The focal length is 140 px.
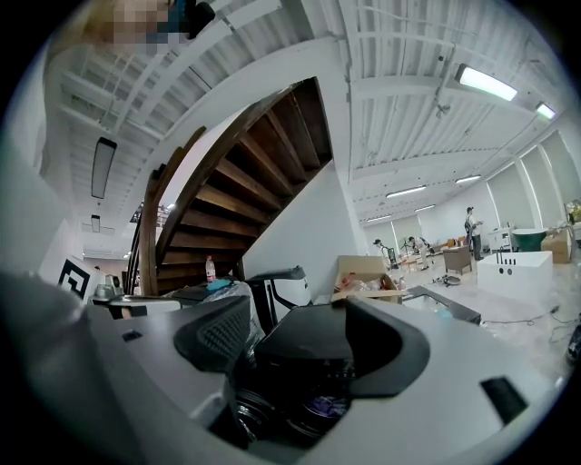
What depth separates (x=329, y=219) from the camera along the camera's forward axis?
1797 millimetres

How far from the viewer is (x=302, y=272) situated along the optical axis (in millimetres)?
1545

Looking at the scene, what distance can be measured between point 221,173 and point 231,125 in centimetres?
37.4

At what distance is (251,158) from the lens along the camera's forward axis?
1.053m

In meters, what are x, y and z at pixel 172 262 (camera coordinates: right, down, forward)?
(-1.265, 0.322, 1.124)

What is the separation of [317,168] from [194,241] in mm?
1783

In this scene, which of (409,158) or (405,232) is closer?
(409,158)

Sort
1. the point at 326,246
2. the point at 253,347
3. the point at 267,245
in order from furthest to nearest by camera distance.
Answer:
1. the point at 267,245
2. the point at 326,246
3. the point at 253,347

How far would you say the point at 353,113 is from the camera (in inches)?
37.35

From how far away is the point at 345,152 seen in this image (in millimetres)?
1506

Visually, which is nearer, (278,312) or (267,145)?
(267,145)

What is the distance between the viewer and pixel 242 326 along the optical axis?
7.8 centimetres

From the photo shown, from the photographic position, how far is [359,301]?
0.257ft

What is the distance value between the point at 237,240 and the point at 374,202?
363.3cm

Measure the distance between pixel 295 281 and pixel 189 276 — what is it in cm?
140.6

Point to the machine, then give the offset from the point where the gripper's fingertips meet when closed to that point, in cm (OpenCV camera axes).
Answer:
(304, 341), offset (4.9, 40.0, 37.4)

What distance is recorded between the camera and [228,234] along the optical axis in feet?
5.654

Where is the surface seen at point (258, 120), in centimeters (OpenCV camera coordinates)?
(-26.9, -83.0, 83.9)
